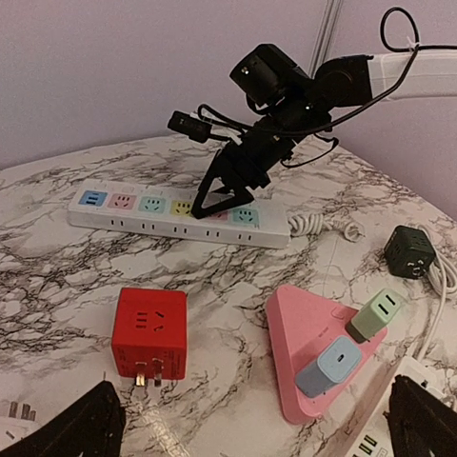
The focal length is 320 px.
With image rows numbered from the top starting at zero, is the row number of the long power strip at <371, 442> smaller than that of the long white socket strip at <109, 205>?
no
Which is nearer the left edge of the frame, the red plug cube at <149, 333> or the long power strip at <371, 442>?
the red plug cube
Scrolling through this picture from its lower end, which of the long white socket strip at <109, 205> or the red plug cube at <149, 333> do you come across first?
the red plug cube
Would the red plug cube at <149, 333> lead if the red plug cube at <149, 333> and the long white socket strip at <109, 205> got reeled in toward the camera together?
yes
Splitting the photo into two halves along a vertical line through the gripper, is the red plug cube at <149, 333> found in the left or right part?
left
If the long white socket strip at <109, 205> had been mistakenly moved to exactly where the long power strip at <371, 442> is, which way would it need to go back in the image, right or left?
left
